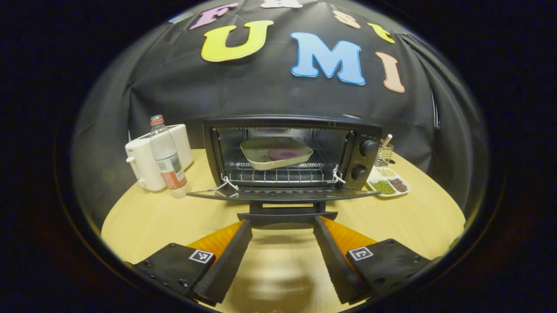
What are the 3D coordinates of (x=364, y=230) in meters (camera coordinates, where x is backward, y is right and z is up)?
(-0.213, 0.179, -0.169)

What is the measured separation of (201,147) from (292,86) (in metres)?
0.52

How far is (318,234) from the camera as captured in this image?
119mm

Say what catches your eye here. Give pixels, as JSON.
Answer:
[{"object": "wooden table", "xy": [144, 221]}, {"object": "wire rack", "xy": [276, 173]}]

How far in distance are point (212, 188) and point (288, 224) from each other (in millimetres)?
277

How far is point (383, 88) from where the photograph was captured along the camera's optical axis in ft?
1.58

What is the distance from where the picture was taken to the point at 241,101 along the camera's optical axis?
1.697 feet

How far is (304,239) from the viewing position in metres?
0.21

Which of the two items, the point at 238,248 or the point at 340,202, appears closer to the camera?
the point at 238,248

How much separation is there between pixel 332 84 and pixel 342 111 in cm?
14.7

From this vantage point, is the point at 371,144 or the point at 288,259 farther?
the point at 371,144

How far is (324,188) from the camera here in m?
0.30

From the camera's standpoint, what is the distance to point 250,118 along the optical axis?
8.63 inches

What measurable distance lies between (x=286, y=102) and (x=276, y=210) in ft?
1.65

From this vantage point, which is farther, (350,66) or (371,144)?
(350,66)

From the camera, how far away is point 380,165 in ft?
1.40

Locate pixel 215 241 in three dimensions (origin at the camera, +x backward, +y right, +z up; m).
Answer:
(-0.089, -0.053, -0.078)

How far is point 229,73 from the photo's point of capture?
45.1 cm
